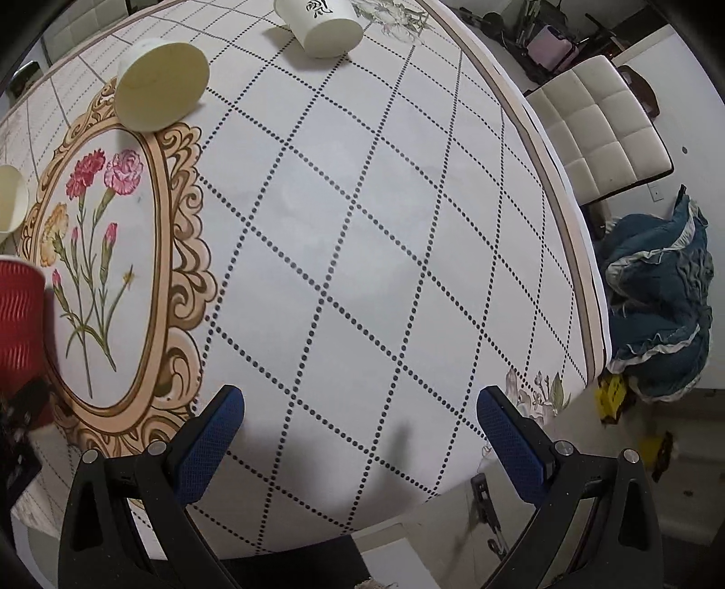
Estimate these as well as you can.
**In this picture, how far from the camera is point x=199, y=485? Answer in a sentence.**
In camera coordinates, point x=199, y=485 has a depth of 6.6 cm.

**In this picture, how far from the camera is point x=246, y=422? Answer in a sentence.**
In camera coordinates, point x=246, y=422 has a depth of 14.5 cm.

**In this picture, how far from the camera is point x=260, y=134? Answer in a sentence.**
In camera coordinates, point x=260, y=134 has a depth of 15.7 cm.

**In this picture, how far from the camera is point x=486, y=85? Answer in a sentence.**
In camera coordinates, point x=486, y=85 has a depth of 22.0 cm.

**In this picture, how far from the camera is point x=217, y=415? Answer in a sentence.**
In camera coordinates, point x=217, y=415 has a depth of 8.8 cm.

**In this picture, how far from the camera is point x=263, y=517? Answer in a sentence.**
In camera coordinates, point x=263, y=517 has a depth of 14.0 cm.

